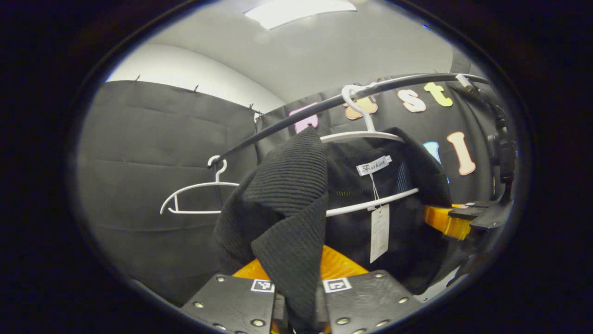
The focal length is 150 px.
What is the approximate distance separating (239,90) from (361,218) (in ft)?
7.292

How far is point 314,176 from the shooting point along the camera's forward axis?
0.103m

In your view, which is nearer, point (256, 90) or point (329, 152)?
point (329, 152)

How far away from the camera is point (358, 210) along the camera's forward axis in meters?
0.175

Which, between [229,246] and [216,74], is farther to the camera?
[216,74]

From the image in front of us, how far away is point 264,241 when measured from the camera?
7.9 centimetres

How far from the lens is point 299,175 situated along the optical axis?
10.2 cm

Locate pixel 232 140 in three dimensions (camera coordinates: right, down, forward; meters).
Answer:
(-0.508, -0.255, 1.082)

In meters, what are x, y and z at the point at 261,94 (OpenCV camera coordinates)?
(-0.576, -1.391, 2.126)

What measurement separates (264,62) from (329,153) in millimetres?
2432

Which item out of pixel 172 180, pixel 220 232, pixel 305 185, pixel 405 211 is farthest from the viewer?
pixel 172 180

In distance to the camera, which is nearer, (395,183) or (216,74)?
(395,183)

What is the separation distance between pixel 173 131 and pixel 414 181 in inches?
46.31

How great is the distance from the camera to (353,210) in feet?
0.536

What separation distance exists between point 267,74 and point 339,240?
2702mm

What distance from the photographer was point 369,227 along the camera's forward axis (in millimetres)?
167

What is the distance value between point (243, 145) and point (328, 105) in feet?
0.757

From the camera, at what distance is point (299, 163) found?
0.108 metres

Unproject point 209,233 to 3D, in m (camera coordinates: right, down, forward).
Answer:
(-0.536, 0.452, 0.724)

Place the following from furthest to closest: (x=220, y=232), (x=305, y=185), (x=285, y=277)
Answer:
1. (x=220, y=232)
2. (x=305, y=185)
3. (x=285, y=277)

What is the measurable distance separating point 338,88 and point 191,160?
1.253 m

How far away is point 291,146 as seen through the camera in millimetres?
127

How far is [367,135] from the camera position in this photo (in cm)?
18.5
